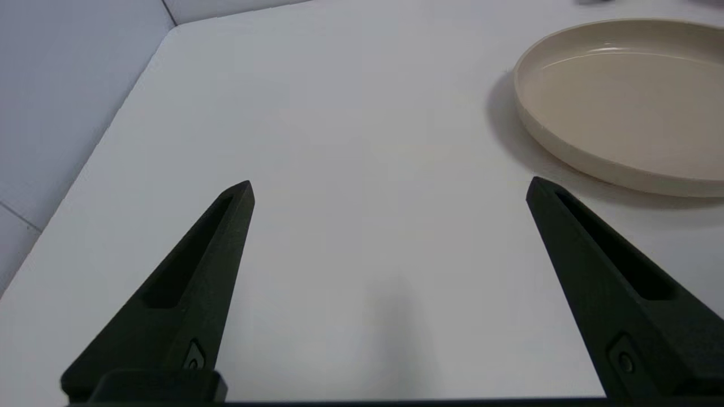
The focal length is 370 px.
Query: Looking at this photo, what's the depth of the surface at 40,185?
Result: That's 32.7 cm.
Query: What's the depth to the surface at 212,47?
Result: That's 51.4 cm.
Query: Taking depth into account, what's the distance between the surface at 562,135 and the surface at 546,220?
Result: I get 22.1 cm.
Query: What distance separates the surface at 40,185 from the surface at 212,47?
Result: It comes to 29.0 cm.
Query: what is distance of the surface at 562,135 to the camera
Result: Roughly 29.5 cm from the viewpoint.
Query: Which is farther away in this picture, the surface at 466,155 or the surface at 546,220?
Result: The surface at 466,155.
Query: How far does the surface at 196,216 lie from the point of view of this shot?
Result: About 29.7 cm.
